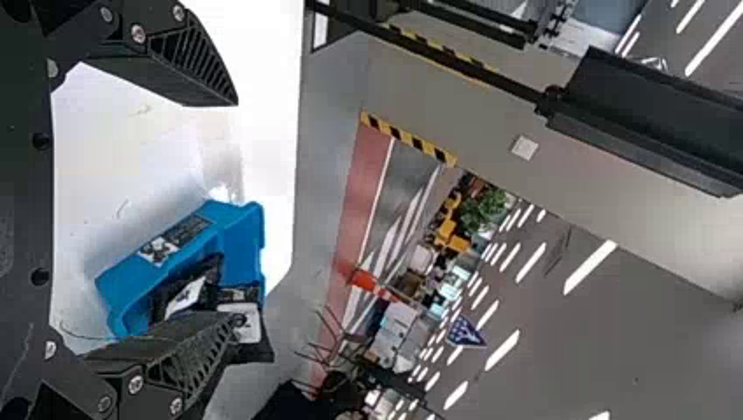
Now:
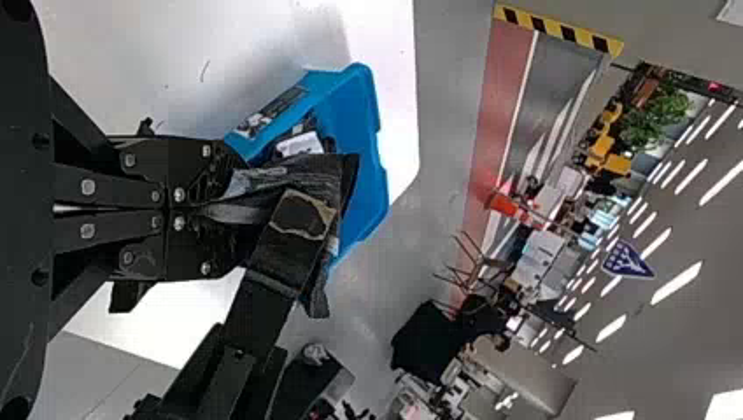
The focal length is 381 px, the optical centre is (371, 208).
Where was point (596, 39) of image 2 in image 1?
[437, 151]
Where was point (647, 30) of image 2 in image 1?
[471, 151]
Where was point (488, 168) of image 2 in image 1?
[351, 246]
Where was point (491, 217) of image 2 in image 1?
[352, 292]
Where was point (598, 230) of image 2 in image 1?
[445, 301]
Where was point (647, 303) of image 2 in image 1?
[482, 370]
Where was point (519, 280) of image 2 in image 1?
[377, 353]
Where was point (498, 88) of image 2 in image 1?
[362, 176]
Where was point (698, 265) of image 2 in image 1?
[516, 333]
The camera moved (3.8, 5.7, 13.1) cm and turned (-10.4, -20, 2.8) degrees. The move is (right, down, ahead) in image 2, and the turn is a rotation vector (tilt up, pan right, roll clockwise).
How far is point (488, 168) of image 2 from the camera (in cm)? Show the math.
Same point in image 1: (351, 246)
Lens distortion: small
Corrected for the turn = (351, 246) rotated by (10.4, 20, -2.8) degrees = (488, 174)
Disparity in y = 174 - 168 = 6 px, too small to triangulate
Depth ≈ 432.3 cm
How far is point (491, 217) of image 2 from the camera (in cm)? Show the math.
Same point in image 1: (352, 292)
Lens distortion: small
Corrected for the turn = (352, 292) rotated by (10.4, 20, -2.8) degrees = (490, 221)
Disparity in y = 221 - 217 = 4 px, too small to triangulate
Depth ≈ 559.9 cm
